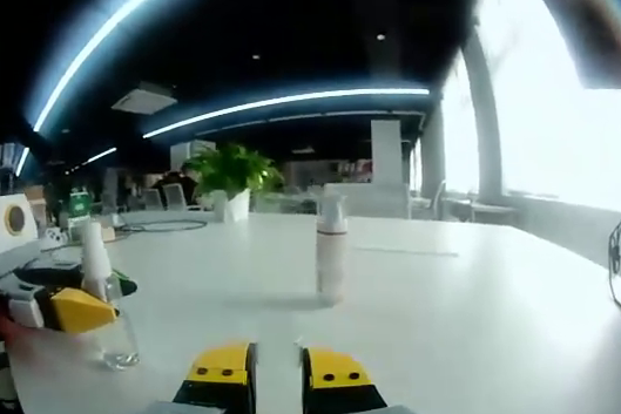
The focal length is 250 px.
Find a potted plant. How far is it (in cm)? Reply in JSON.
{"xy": [231, 170], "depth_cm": 89.0}
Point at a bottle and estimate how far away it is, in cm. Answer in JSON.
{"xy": [330, 221], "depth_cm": 25.6}
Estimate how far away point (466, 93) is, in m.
2.12
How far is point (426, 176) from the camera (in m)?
4.22
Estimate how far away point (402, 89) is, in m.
3.17
